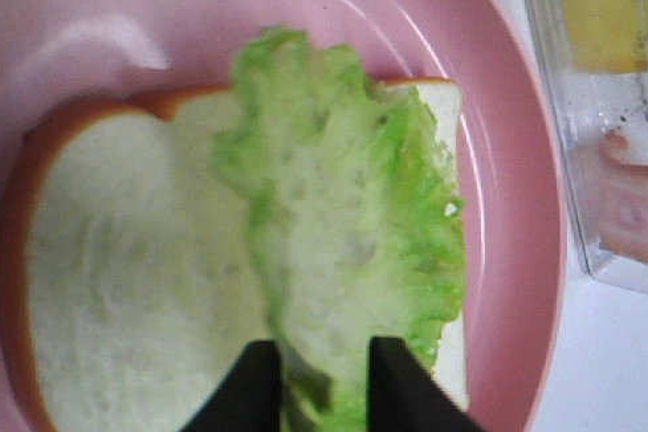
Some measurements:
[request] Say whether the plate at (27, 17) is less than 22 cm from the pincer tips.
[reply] Yes.
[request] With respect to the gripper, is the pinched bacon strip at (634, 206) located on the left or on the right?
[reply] Right.
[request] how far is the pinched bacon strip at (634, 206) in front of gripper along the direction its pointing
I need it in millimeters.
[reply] Estimated 143 mm.
